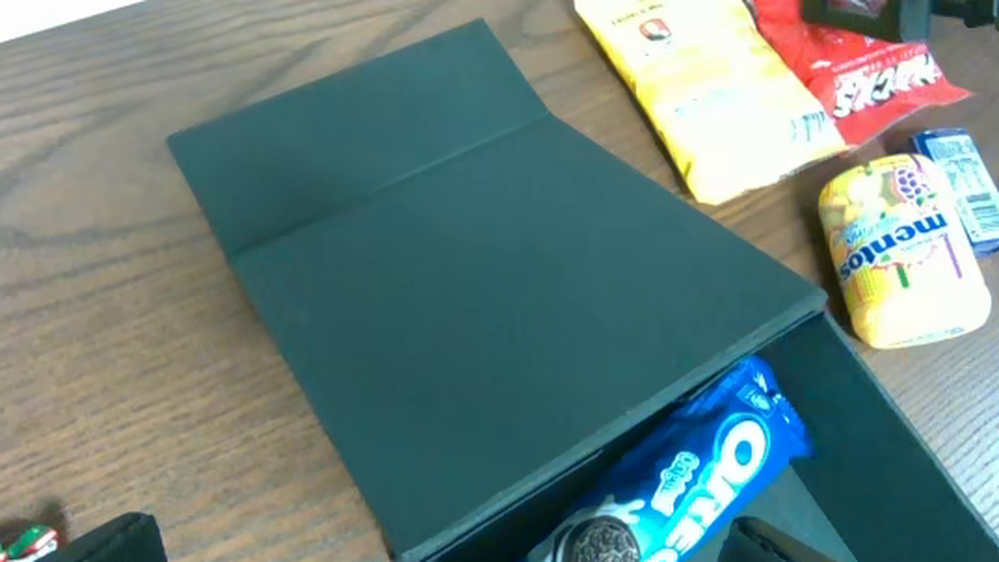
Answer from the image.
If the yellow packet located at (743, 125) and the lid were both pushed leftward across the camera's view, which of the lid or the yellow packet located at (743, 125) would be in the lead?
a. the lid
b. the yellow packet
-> a
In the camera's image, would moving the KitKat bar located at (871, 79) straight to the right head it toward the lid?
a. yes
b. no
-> b
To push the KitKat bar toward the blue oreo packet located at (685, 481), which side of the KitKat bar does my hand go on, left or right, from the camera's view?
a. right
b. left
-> a
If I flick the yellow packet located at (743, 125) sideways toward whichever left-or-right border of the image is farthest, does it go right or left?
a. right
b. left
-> b
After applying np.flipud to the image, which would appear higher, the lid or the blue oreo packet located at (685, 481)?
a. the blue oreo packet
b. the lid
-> a
